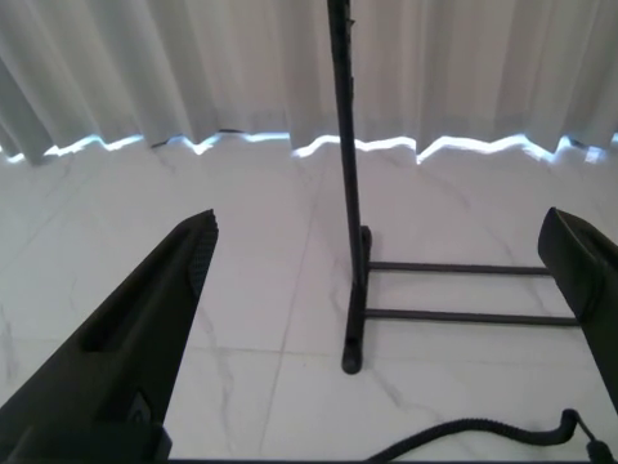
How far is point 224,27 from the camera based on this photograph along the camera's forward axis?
130.0 cm

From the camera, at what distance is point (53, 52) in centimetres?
138.4

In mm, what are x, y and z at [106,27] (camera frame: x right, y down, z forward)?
(-611, -620, 1315)

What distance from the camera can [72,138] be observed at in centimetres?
161.4

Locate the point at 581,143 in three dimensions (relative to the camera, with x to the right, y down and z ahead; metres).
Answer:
(0.917, -0.297, 1.321)

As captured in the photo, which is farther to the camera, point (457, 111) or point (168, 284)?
point (457, 111)

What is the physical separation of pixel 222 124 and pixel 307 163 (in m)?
0.375

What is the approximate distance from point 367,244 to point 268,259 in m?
0.265

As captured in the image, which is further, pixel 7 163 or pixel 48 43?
pixel 7 163

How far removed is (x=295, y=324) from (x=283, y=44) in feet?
2.744

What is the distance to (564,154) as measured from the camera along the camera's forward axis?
132.1 centimetres

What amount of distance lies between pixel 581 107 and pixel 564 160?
0.558ft

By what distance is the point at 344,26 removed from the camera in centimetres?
54.8

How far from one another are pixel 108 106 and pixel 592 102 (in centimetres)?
161.8

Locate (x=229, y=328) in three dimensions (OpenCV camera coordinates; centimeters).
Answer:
(-17.8, 22.1, 97.5)

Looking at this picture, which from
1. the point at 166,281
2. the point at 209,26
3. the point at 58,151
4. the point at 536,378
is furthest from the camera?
the point at 58,151

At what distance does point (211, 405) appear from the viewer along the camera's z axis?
2.771 feet

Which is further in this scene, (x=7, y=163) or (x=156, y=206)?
(x=7, y=163)

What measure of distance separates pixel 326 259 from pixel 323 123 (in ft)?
1.946

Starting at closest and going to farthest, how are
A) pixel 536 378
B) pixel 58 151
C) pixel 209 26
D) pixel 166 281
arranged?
pixel 166 281 < pixel 536 378 < pixel 209 26 < pixel 58 151

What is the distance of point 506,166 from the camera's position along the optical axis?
1308 millimetres

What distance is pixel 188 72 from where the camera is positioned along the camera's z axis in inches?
56.34

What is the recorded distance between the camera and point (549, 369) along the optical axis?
2.630 ft
